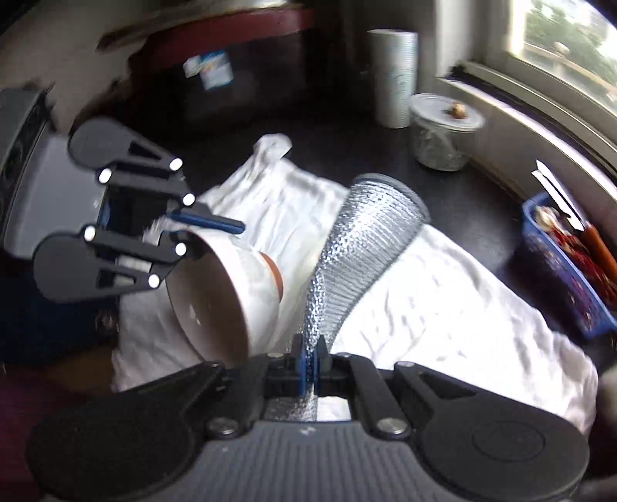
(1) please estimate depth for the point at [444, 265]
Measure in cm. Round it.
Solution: Around 26cm.
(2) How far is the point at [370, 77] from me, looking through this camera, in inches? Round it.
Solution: 18in.
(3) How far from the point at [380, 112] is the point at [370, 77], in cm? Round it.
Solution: Close to 9cm.
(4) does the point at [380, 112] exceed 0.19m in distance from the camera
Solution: Yes
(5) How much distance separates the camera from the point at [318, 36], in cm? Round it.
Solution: About 41cm.
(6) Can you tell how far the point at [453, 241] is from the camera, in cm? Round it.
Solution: The point at [453, 241] sits about 28cm away.
